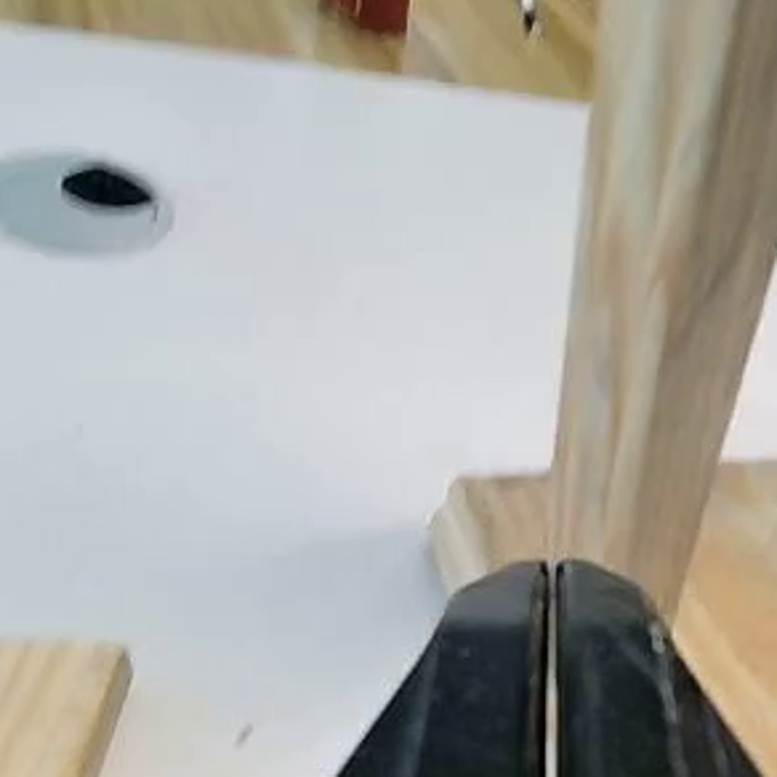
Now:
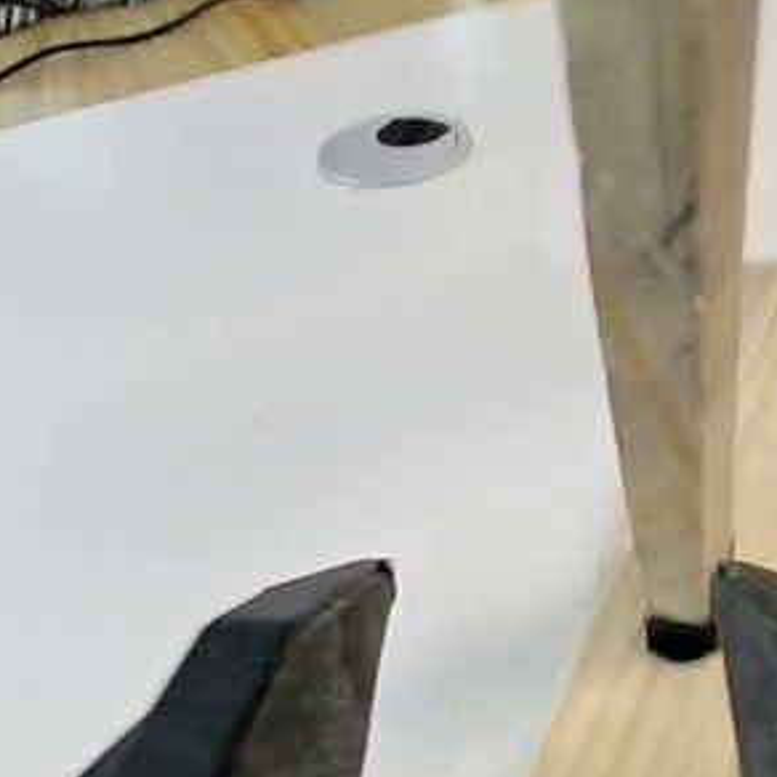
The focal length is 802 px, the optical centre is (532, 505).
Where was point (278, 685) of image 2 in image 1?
on the gripper
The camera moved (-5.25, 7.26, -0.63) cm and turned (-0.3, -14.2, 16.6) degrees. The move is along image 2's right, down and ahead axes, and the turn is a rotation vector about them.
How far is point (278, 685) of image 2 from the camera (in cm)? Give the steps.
In image 1: it moves with the camera, so can't triangulate
Estimated depth ~ 6.8 cm
